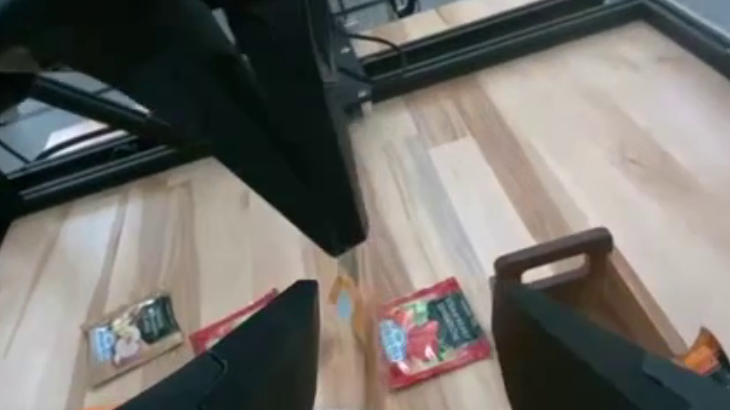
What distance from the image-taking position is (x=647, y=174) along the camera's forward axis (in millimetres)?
442

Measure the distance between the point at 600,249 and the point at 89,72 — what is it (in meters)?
0.30

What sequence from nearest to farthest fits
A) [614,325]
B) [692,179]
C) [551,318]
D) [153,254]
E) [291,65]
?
[551,318] < [291,65] < [614,325] < [692,179] < [153,254]

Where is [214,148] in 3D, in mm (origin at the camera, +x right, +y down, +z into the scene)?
(-30, -11, 113)

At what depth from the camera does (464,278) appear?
41.1cm

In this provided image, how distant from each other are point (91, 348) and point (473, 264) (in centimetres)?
30.6

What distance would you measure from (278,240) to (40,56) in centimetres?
38.9

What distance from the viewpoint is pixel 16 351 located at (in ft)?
1.52

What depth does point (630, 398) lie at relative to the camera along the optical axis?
0.06m

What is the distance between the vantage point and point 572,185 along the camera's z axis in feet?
1.49

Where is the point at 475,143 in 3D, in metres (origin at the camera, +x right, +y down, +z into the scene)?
(0.101, -0.057, 0.521)

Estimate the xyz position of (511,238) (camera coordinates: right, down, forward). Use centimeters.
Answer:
(11.0, 2.5, 42.8)

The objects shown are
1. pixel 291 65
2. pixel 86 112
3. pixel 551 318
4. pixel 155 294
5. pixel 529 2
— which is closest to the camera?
pixel 551 318

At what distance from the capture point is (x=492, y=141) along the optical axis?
0.52m

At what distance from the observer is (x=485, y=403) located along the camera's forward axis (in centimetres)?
34.1

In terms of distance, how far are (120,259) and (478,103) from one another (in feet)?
1.23

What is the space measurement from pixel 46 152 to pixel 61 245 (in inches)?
6.88

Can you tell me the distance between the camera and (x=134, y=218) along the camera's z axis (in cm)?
56.1

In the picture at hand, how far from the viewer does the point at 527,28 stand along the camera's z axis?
0.64 m

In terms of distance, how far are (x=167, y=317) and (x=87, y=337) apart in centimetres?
7.0

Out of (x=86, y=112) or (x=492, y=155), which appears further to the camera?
(x=86, y=112)

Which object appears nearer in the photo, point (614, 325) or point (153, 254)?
point (614, 325)

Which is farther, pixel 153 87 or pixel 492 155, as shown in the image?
pixel 492 155
